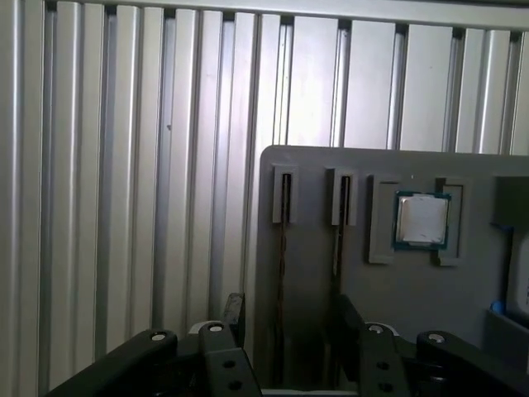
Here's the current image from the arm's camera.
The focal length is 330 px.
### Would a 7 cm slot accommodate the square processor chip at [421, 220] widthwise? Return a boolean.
True

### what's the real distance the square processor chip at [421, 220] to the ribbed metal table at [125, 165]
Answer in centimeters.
20.0 cm

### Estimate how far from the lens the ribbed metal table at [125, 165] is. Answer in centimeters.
22.3 cm

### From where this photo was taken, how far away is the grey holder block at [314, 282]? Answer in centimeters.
22.2 cm

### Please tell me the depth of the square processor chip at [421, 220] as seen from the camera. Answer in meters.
0.208 m

